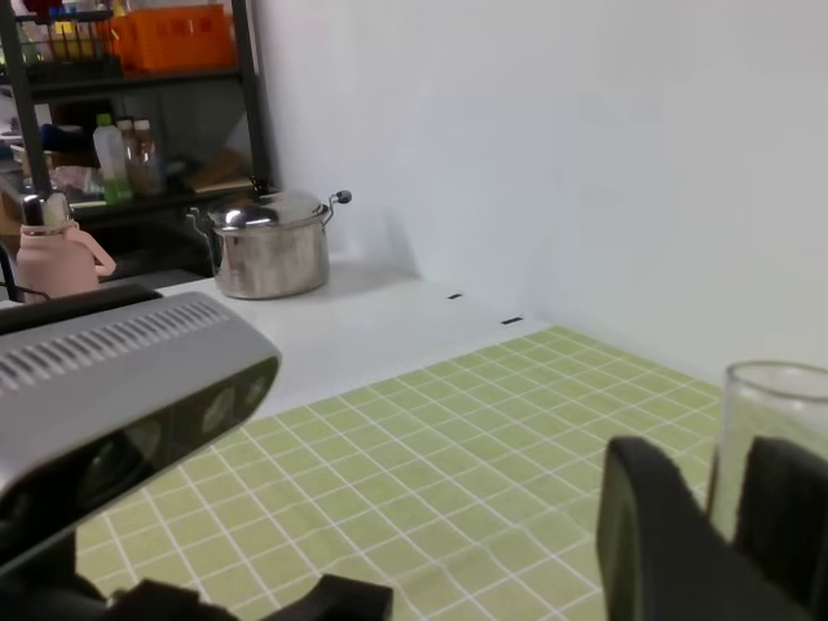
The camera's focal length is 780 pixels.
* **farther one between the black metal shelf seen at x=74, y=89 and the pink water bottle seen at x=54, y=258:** the black metal shelf
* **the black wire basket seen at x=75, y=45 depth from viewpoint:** 174.1 centimetres
